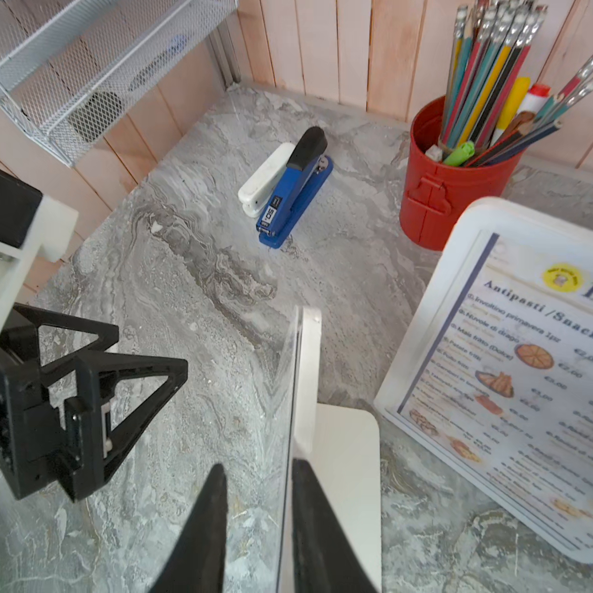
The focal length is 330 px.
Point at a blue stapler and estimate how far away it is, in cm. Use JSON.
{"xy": [309, 167], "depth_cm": 43.3}
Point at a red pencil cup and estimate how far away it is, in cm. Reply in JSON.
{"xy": [441, 188], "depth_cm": 30.2}
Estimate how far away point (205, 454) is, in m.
0.35
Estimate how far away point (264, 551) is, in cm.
29.8
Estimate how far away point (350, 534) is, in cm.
28.6
